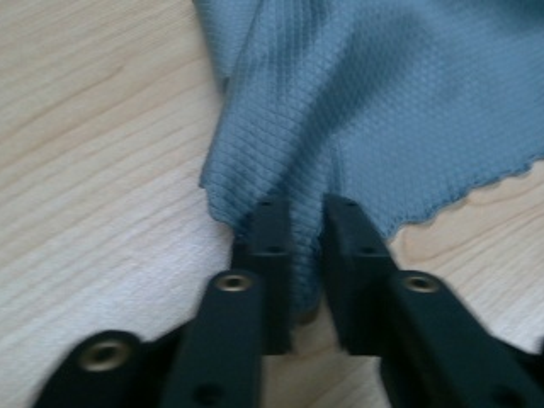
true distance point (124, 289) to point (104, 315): 0.9 centimeters.
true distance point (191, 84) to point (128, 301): 8.7 centimeters.
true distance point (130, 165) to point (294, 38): 7.0 centimeters.
